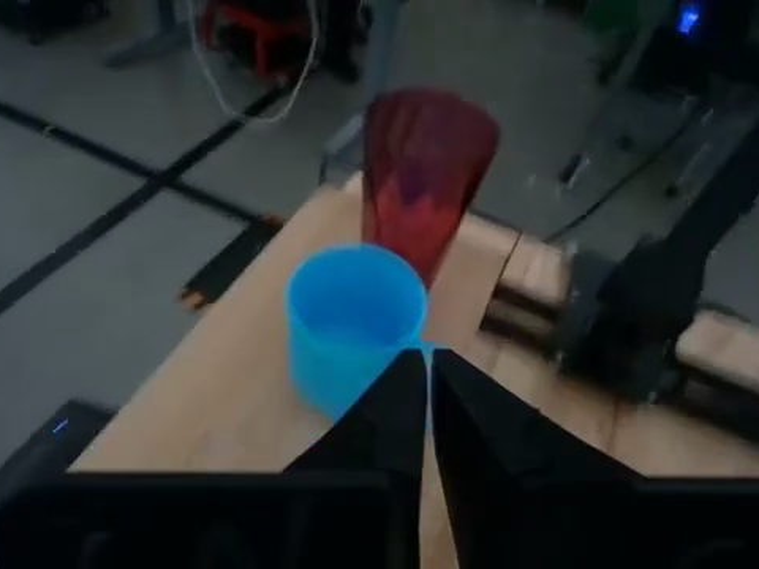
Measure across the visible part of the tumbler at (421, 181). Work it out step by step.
Physical size ≈ 7.8 cm
Edge pixels: (364, 154), (469, 205)
Apparent size = √((469 - 364)² + (205 - 154)²) = 117 px
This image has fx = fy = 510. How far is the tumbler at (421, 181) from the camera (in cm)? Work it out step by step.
Depth = focal length · physical size / apparent size = 510 · 7.8 / 117 = 34.0 cm
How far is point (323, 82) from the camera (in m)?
2.63
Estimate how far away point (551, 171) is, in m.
2.43
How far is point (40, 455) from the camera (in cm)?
77.7
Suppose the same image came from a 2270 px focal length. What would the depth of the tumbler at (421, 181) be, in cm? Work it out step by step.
Depth = focal length · physical size / apparent size = 2270 · 7.8 / 117 = 151.3 cm
